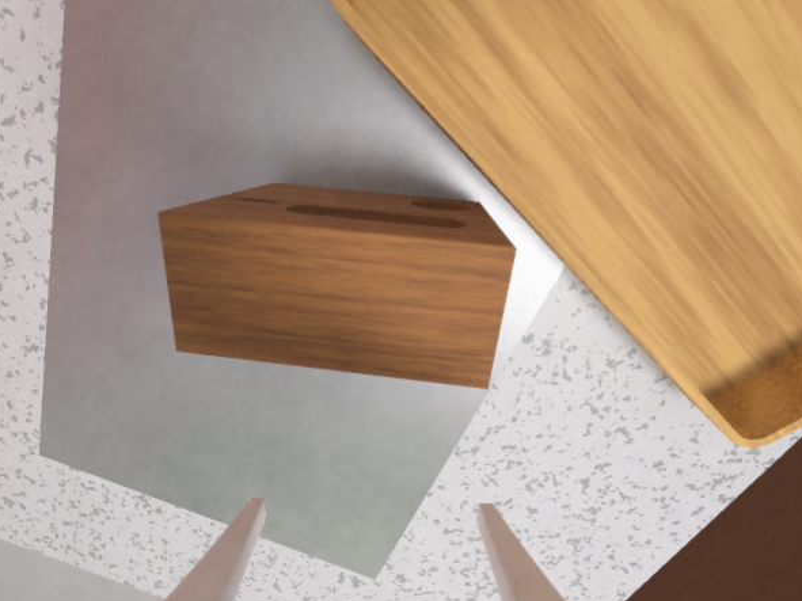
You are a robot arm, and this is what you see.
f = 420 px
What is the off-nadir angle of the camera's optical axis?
20 deg

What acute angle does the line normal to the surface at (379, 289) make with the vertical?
0 deg

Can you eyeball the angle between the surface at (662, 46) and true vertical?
90 deg

